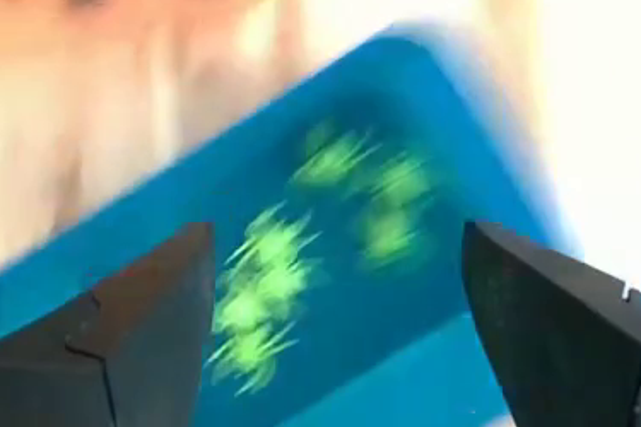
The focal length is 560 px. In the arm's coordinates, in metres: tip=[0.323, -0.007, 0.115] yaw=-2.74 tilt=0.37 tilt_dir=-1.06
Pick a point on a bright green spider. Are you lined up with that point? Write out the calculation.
Bright green spider: pixel (388, 224)
Going straight down, the gripper lands at: (332, 193)
Offset right in the image ≈ 0.025 m
Offset up in the image ≈ -0.014 m
Image right, in the arm's axes = (cos(yaw), sin(yaw)) = (cos(-2.74), sin(-2.74)) = (-0.920, -0.391)
Image up, in the arm's axes = (-sin(yaw), cos(yaw)) = (0.391, -0.920)
Move = offset right · image right + offset up · image up = 0.025 · (-0.920, -0.391) + (-0.014) · (0.391, -0.920) = (-0.028, 0.003) m
New position = tip + move = (0.323, -0.007) + (-0.028, 0.003) = (0.295, -0.004) m
Distance to move = √((-0.028)² + 0.003²) = 0.028 m
Lined up (within 0.02 m)? 0.028 ≥ 0.02, so no
